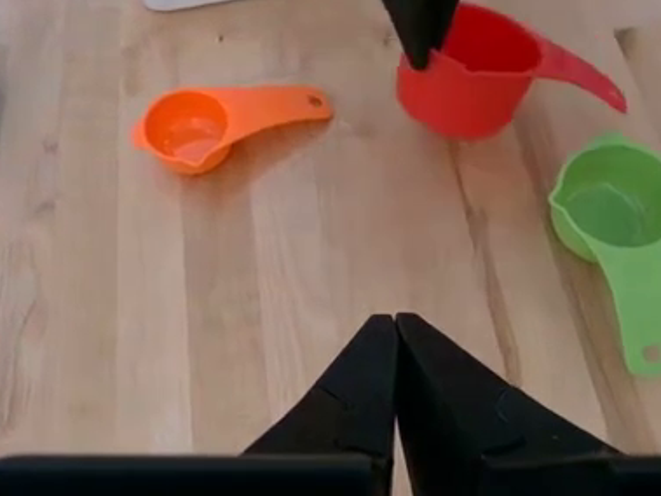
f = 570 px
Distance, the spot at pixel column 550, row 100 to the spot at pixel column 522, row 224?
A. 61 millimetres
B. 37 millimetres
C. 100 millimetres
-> C. 100 millimetres
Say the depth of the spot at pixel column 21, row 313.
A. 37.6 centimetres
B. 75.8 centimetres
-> A. 37.6 centimetres
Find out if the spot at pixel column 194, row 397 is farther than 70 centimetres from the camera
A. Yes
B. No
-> B. No
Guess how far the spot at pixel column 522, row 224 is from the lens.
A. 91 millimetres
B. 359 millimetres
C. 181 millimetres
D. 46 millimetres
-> B. 359 millimetres
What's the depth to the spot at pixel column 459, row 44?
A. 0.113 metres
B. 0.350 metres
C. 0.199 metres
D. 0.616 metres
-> B. 0.350 metres
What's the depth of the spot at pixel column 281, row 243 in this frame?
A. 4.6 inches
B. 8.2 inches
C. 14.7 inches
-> C. 14.7 inches
